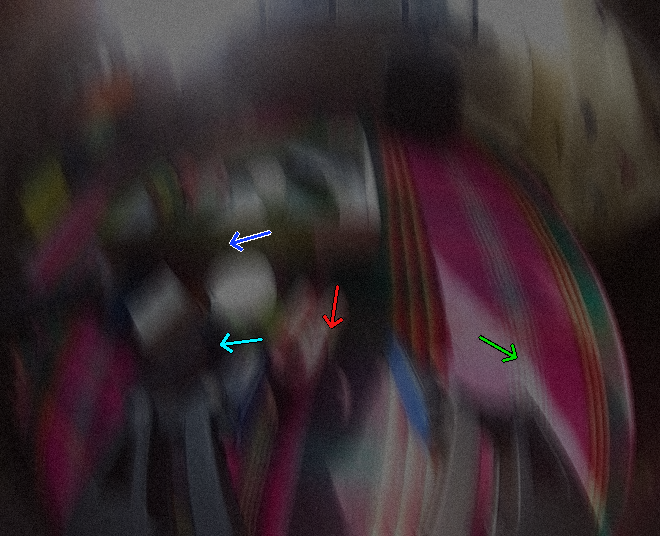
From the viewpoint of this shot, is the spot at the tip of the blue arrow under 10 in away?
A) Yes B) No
A)

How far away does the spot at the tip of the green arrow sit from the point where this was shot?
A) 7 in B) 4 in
B)

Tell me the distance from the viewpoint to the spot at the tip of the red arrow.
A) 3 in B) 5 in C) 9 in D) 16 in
B)

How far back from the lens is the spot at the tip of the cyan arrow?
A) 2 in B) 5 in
B)

